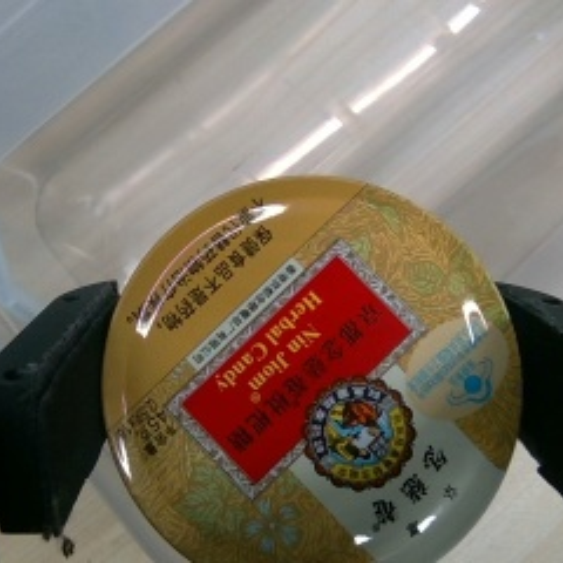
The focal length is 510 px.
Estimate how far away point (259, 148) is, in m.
0.235
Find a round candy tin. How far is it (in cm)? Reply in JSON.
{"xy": [310, 385], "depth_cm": 7.8}
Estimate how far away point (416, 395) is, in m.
0.078
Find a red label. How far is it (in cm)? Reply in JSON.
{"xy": [329, 336], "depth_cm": 7.9}
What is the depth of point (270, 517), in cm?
7.6
